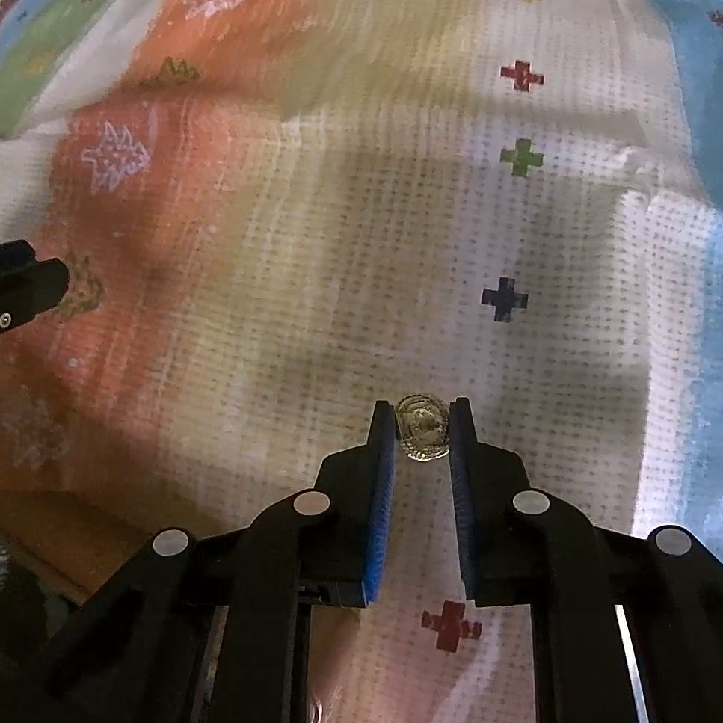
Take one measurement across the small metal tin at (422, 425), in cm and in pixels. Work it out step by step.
True span ≈ 1.8 cm
Edges: (422, 394), (422, 460)
Apparent span = 460 - 394 = 66 px
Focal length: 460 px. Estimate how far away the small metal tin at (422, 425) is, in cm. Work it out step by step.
Depth = focal length · true span / apparent span = 460 · 1.8 / 66 = 12.5 cm
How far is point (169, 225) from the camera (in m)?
0.174
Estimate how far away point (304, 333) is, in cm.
15.9
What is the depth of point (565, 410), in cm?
14.6
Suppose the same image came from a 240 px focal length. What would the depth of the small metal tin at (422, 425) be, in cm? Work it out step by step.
Depth = focal length · true span / apparent span = 240 · 1.8 / 66 = 6.5 cm
